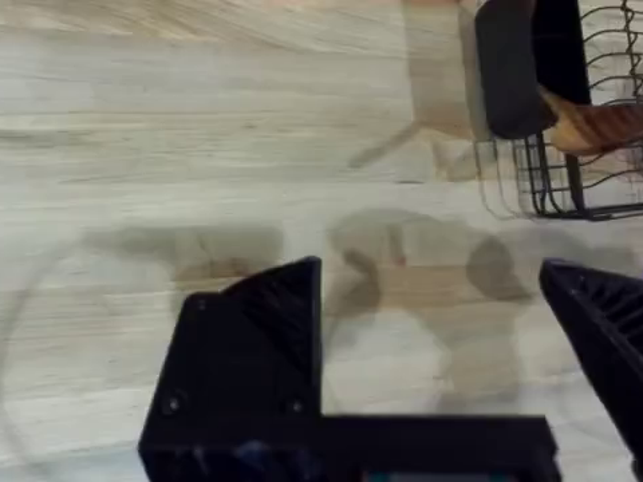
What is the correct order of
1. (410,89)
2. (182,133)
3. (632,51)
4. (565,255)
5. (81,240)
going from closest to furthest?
(81,240), (182,133), (410,89), (565,255), (632,51)

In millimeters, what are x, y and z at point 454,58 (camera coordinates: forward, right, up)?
(561, 153, 209)

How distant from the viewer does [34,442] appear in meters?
0.405

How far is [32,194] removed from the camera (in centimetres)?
42.2

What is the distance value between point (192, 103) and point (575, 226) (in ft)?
1.516

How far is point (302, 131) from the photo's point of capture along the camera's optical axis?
499 millimetres

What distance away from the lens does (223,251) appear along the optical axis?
18.30 inches

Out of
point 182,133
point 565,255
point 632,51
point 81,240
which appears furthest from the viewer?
point 632,51

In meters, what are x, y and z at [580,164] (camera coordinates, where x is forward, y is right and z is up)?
(0.571, 0.303, 0.090)

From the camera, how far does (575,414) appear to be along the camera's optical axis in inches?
22.42

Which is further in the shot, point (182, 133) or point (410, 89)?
point (410, 89)

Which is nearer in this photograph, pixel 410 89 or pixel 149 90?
pixel 149 90

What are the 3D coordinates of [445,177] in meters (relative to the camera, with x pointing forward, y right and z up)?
(0.543, 0.138, 0.071)

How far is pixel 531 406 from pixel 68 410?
47.7 cm

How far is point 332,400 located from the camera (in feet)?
1.593

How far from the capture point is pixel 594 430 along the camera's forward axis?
0.576m

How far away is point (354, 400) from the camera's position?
493 mm

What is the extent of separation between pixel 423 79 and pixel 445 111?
0.043 m

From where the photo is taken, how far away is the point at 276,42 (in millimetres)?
499

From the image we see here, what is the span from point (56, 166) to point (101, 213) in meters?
0.055

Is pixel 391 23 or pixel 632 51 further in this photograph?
pixel 632 51

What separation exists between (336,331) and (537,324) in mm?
245

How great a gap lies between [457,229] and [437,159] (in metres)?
0.080
